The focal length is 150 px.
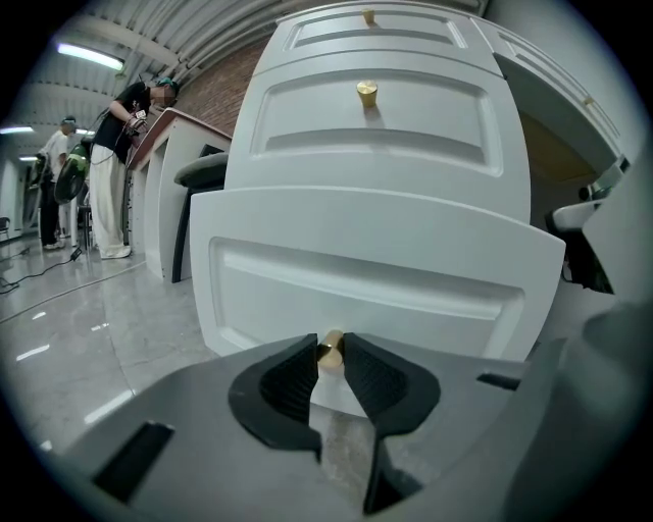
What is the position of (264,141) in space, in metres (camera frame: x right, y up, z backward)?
(-0.081, 0.153, -0.160)

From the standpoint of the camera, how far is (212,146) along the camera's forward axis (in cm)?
54.9

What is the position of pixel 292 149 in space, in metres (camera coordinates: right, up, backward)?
(-0.041, 0.128, -0.153)

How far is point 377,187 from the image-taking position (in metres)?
0.130

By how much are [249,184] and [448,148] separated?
0.735 ft

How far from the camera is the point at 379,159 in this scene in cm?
12.6

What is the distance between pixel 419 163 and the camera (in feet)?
0.378

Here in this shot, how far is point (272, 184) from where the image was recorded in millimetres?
162

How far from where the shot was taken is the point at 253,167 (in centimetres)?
16.7

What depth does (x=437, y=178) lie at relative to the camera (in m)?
0.112

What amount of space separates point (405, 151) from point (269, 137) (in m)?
0.160

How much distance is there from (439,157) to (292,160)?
15.0cm

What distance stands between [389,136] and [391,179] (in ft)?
0.160

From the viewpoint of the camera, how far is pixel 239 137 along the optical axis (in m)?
0.166

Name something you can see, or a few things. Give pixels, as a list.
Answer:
- panel (378, 280)
